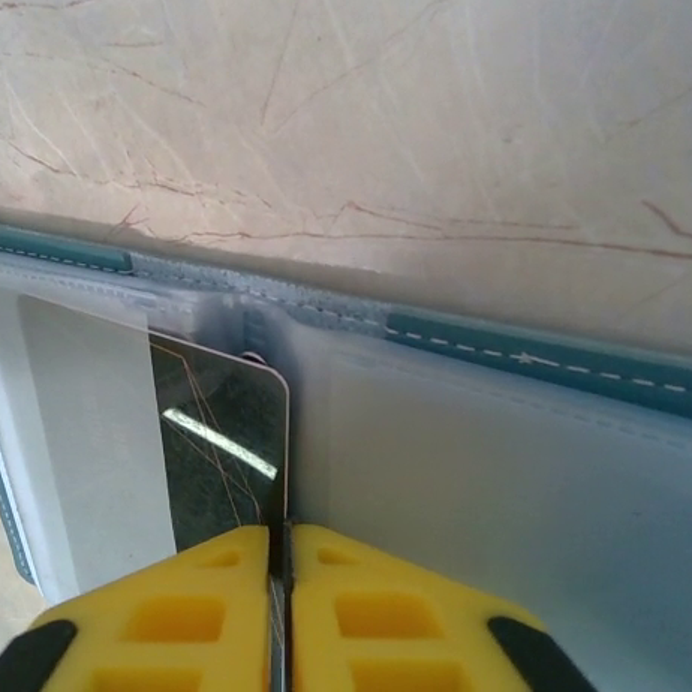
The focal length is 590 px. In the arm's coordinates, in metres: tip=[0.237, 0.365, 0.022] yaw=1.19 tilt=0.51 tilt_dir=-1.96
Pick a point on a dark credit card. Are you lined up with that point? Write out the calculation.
Dark credit card: pixel (226, 438)
Where the gripper would land: (310, 512)
Error right in the image ≈ -0.009 m
Error up in the image ≈ 0.020 m
Image right, in the arm's axes = (cos(yaw), sin(yaw)) = (cos(1.19), sin(1.19)) = (0.372, 0.928)
Image up, in the arm's axes = (-sin(yaw), cos(yaw)) = (-0.928, 0.372)
Move = error right · image right + error up · image up = -0.009 · (0.372, 0.928) + 0.020 · (-0.928, 0.372) = (-0.022, -0.001) m
Goal = tip + move = (0.237, 0.365) + (-0.022, -0.001) = (0.215, 0.364) m
Length of the move = √((-0.022)² + (-0.001)²) = 0.022 m
Lined up (within 0.02 m)? 0.022 ≥ 0.02, so no
